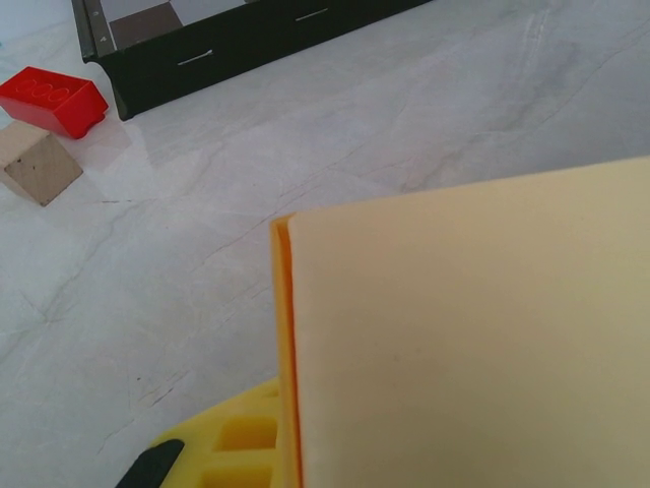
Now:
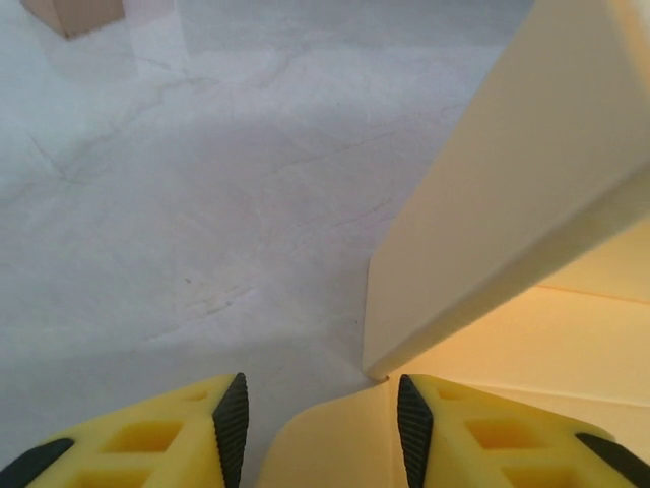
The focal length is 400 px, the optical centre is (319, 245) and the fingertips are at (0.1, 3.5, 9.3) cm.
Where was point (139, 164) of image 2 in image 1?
[99, 291]
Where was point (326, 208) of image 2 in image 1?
[246, 283]
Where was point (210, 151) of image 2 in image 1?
[151, 263]
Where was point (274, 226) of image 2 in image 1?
[203, 312]
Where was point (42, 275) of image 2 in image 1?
[34, 403]
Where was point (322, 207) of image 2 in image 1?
[242, 284]
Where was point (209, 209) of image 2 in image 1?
[152, 313]
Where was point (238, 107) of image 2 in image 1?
[171, 216]
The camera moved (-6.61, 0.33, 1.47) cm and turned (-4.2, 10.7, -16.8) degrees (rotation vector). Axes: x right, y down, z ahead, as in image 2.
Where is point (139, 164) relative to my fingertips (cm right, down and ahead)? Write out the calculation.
Match in image 1: (99, 291)
Lens distortion: small
With the camera's turn undone = (99, 291) rotated by (4.2, -10.7, 16.8) degrees = (-10, 180)
Shift in x = -10 - 139 = -149 px
Pixels from centre = -10 - 319 = -329 px
Depth = (focal length · move right - pixels from centre · move ahead) / shift = (400 · (-6.61) - (-329) · 1.47) / (-149) = (-2644 - (-483.63)) / (-149) = -2160.37 / (-149) = 14.5 cm
Right of the camera = (x - centre x) · depth / focal length = (139 - 319) · 14.5 / 400 = -6.5 cm
Down from the camera = (y - centre y) · depth / focal length = (164 - 245) · 14.5 / 400 = -2.9 cm
Offset = (right, down, depth) - fingertips = (-6.5, -2.9, 14.5) - (0.1, 3.5, 9.3) = (-6.6, -6.4, 5.2) cm
If I closed now, would that point be between the fingertips? no
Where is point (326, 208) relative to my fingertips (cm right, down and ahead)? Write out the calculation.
Match in image 1: (246, 283)
Lens distortion: small
With the camera's turn undone = (246, 283) rotated by (4.2, -10.7, 16.8) degrees = (162, 220)
Shift in x = 162 - 326 = -164 px
Pixels from centre = 162 - 319 = -157 px
Depth = (focal length · move right - pixels from centre · move ahead) / shift = (400 · (-6.61) - (-157) · 1.47) / (-164) = (-2644 - (-230.79)) / (-164) = -2413.21 / (-164) = 14.7 cm
Right of the camera = (x - centre x) · depth / focal length = (326 - 319) · 14.7 / 400 = 0.3 cm
Down from the camera = (y - centre y) · depth / focal length = (208 - 245) · 14.7 / 400 = -1.4 cm
Offset = (right, down, depth) - fingertips = (0.3, -1.4, 14.7) - (0.1, 3.5, 9.3) = (0.2, -4.9, 5.4) cm
If I closed now, would that point be between the fingertips? no
